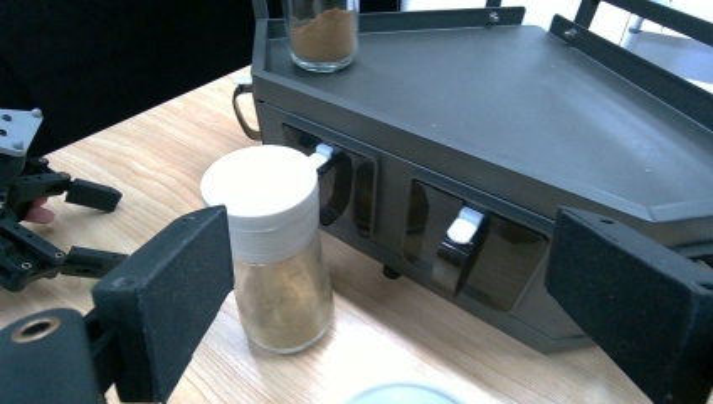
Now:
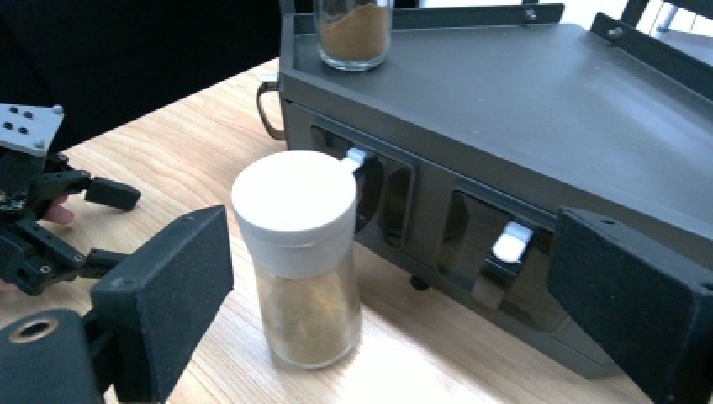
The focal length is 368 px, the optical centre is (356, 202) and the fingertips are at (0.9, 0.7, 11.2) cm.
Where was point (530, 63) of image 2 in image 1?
[492, 62]
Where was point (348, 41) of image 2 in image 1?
[317, 43]
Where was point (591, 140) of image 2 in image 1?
[542, 132]
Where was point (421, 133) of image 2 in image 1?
[382, 128]
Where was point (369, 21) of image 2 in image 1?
[335, 24]
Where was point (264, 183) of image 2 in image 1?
[232, 175]
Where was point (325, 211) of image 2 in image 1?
[290, 198]
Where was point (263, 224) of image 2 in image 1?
[232, 211]
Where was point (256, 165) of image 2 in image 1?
[224, 160]
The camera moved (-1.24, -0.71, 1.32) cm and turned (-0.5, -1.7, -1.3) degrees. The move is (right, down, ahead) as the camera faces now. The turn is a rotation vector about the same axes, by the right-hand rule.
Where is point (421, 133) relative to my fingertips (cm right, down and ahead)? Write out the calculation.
Same point in image 1: (382, 128)
Lens distortion: small
Corrected for the turn = (382, 128) rotated by (0.5, 1.7, 1.3) degrees = (395, 125)
Shift in x = 395 - 421 = -26 px
Pixels from centre = 395 - 356 = 39 px
Depth = (focal length × move right - pixels from centre × move ahead) / shift = (368 × (-1.24) - 39 × 1.32) / (-26) = (-456.32 - 51.48) / (-26) = -507.8 / (-26) = 19.5 cm
Right of the camera = (x - centre x) × depth / focal length = (421 - 356) × 19.5 / 368 = 3.4 cm
Down from the camera = (y - centre y) × depth / focal length = (133 - 202) × 19.5 / 368 = -3.7 cm
From the fingertips = (right, down, depth) - fingertips = (3.4, -3.7, 19.5) - (0.9, 0.7, 11.2) = (2.5, -4.4, 8.3) cm
Between the fingers? no
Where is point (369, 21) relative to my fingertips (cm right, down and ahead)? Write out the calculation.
Same point in image 1: (335, 24)
Lens distortion: small
Corrected for the turn = (335, 24) rotated by (0.5, 1.7, 1.3) degrees = (350, 20)
Shift in x = 350 - 369 = -19 px
Pixels from centre = 350 - 356 = -6 px
Depth = (focal length × move right - pixels from centre × move ahead) / shift = (368 × (-1.24) - (-6) × 1.32) / (-19) = (-456.32 - (-7.92)) / (-19) = -448.4 / (-19) = 23.6 cm
Right of the camera = (x - centre x) × depth / focal length = (369 - 356) × 23.6 / 368 = 0.8 cm
Down from the camera = (y - centre y) × depth / focal length = (21 - 202) × 23.6 / 368 = -11.6 cm
From the fingertips = (right, down, depth) - fingertips = (0.8, -11.6, 23.6) - (0.9, 0.7, 11.2) = (-0.1, -12.3, 12.4) cm
Between the fingers? no
